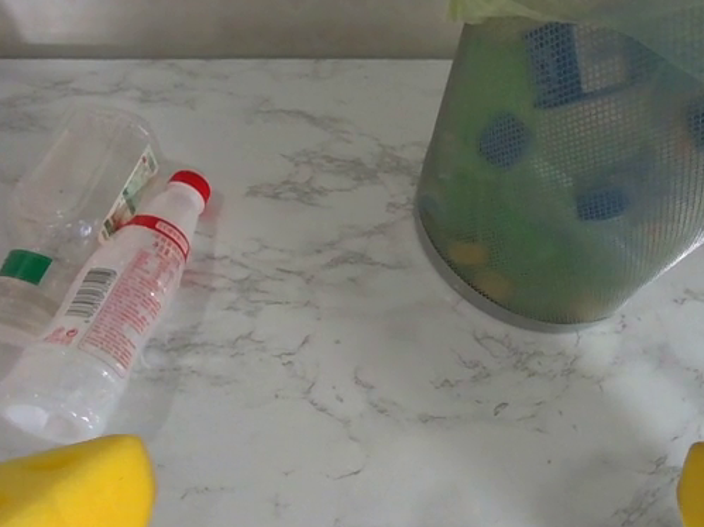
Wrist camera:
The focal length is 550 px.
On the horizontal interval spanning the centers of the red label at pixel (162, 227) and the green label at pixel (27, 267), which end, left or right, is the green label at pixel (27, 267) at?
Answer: left
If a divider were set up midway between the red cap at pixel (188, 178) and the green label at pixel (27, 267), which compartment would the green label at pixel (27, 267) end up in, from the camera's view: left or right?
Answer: left
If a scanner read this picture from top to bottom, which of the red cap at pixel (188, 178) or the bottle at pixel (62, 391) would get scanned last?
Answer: the bottle
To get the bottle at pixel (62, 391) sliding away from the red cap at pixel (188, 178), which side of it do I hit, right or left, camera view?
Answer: right
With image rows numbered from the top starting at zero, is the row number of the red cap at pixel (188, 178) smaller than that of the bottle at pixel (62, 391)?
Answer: yes
